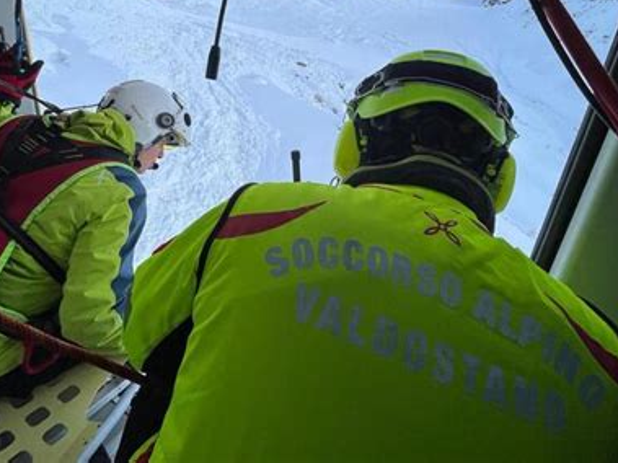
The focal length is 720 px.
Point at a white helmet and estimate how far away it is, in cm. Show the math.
Position in the image: (150, 111)
Edges: (110, 88), (186, 134)
Apparent size = √((186 - 110)² + (134 - 88)²) = 89 px
Actual size ≈ 23.2 cm
Depth = focal length × actual size / apparent size = 720 × 23.2 / 89 = 187.7 cm
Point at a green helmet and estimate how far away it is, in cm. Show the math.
Position in the image: (434, 111)
Edges: (348, 108), (514, 134)
Apparent size = √((514 - 348)² + (134 - 108)²) = 168 px
Actual size ≈ 25.4 cm
Depth = focal length × actual size / apparent size = 720 × 25.4 / 168 = 108.9 cm
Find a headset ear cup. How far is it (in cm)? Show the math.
Position in the image: (504, 183)
Edges: (498, 211), (511, 155)
Apparent size = √((511 - 498)² + (211 - 155)²) = 57 px
Actual size ≈ 9.2 cm
Depth = focal length × actual size / apparent size = 720 × 9.2 / 57 = 116.2 cm
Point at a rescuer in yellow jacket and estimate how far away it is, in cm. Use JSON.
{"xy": [52, 212], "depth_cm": 143.5}
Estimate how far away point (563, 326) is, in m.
0.822
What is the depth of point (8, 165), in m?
1.466
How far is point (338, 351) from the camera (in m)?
0.791
